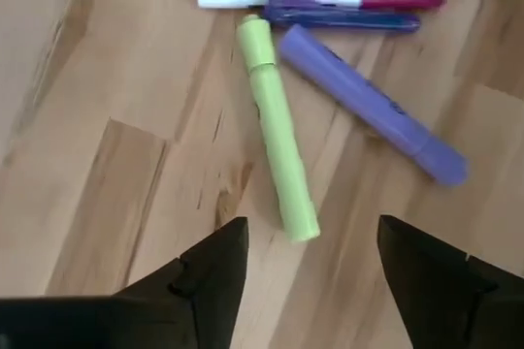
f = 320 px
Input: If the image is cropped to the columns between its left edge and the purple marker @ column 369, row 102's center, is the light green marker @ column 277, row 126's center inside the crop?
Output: Yes
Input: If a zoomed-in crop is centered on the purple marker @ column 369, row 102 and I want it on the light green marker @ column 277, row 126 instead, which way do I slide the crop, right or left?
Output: Left
